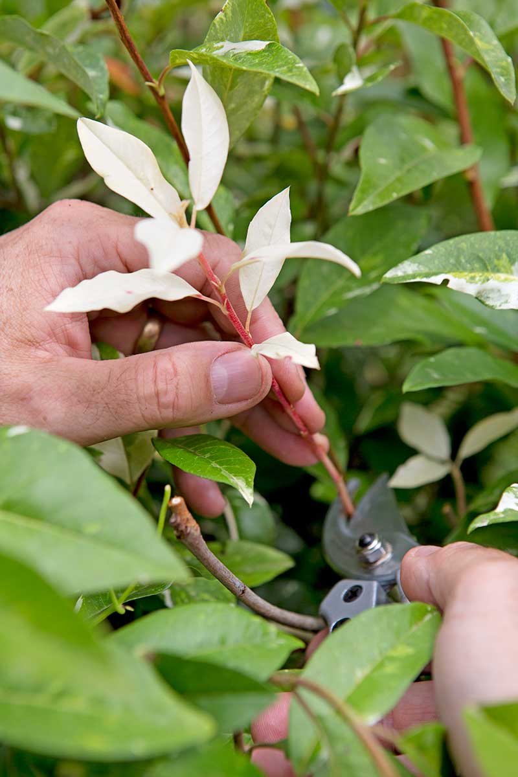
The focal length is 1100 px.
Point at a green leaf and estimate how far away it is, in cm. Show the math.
Location: (211, 638)
Edges: (115, 632), (303, 645)
Apparent span = √((303 - 115)² + (645 - 632)²) = 188 px
Actual span ≈ 5.9 cm
Depth = focal length · actual span / apparent span = 1100 · 5.9 / 188 = 34.5 cm
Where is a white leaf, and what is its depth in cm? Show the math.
Location: (121, 292)
Edges: (46, 306), (190, 284)
Apparent span = √((190 - 46)² + (306 - 284)²) = 146 px
Actual span ≈ 4.9 cm
Depth = focal length · actual span / apparent span = 1100 · 4.9 / 146 = 36.9 cm
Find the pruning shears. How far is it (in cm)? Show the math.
Location: (365, 554)
Edges: (337, 627), (384, 474)
Apparent span = √((384 - 337)² + (627 - 474)²) = 160 px
Actual span ≈ 7.1 cm
Depth = focal length · actual span / apparent span = 1100 · 7.1 / 160 = 48.8 cm
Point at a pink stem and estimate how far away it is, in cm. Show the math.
Location: (280, 391)
Edges: (198, 256), (351, 514)
Apparent span = √((351 - 198)² + (514 - 256)²) = 300 px
Actual span ≈ 13.1 cm
Depth = focal length · actual span / apparent span = 1100 · 13.1 / 300 = 48.0 cm
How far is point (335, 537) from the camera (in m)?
0.52
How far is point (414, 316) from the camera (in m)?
0.59
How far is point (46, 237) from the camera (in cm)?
46.5
